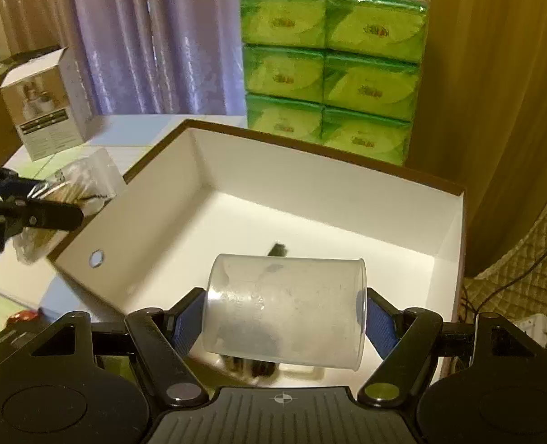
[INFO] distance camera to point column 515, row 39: 15.9 in
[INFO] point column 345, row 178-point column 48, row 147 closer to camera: point column 345, row 178
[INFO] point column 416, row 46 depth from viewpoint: 14.3 in
